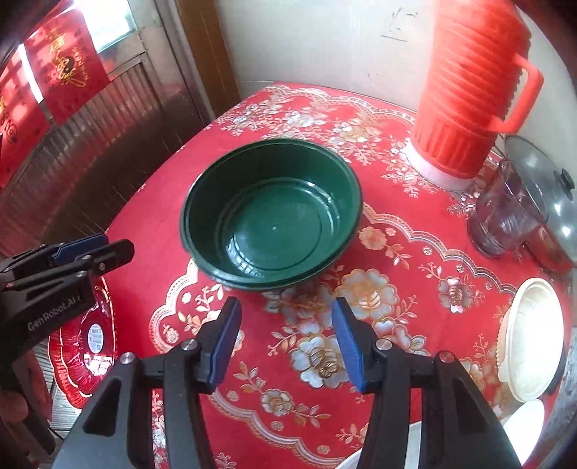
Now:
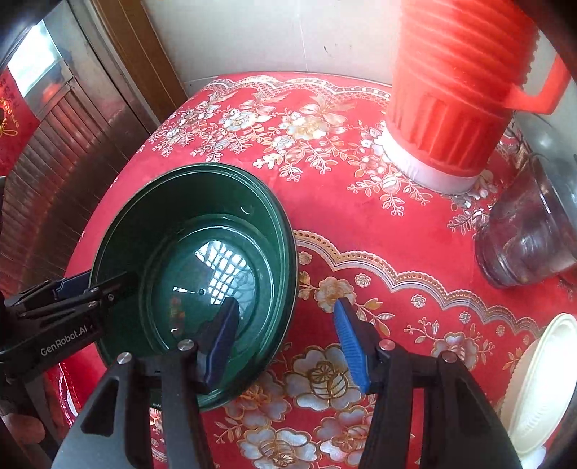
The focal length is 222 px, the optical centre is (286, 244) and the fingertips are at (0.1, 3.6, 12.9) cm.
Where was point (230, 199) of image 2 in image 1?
[308, 167]
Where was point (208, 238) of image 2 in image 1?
[282, 194]
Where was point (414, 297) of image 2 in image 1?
[424, 248]
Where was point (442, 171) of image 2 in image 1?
[445, 173]
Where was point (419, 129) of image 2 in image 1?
[432, 143]
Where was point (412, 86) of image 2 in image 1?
[430, 115]
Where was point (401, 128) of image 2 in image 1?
[420, 142]
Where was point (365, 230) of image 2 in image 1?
[392, 203]
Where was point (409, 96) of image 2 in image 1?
[428, 121]
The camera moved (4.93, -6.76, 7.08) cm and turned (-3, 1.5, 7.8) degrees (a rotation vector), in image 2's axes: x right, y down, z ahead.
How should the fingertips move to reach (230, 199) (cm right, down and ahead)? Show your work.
Same point in image 1: (308, 167)
Lens distortion: small
With the camera's turn undone = (308, 167) rotated by (3, -1.5, -7.8) degrees = (291, 152)
Parallax in x = 291 - 230 = 61 px
Pixels from centre = 291 - 286 = 5 px
Depth = (focal length · move right - pixels from centre · move ahead) / parallax = (222 · 4.93 - 5 · 7.08) / 61 = (1094.46 - 35.4) / 61 = 1059.06 / 61 = 17.4 cm
Right of the camera = (x - centre x) · depth / focal length = (230 - 286) · 17.4 / 222 = -4.4 cm
Down from the camera = (y - centre y) · depth / focal length = (199 - 244) · 17.4 / 222 = -3.5 cm
Offset = (right, down, depth) - fingertips = (-4.4, -3.5, 17.4) - (0.1, 3.6, 12.9) = (-4.5, -7.1, 4.5) cm
Between the fingers? no
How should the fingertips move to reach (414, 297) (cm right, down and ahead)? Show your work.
Same point in image 1: (424, 248)
Lens distortion: too large to triangulate
Estimated depth ≈ 14.5 cm
Right of the camera ≈ 9.7 cm
Down from the camera ≈ 4.1 cm
Offset = (right, down, depth) - fingertips = (9.7, 4.1, 14.5) - (0.1, 3.6, 12.9) = (9.6, 0.5, 1.6) cm
Between the fingers? no
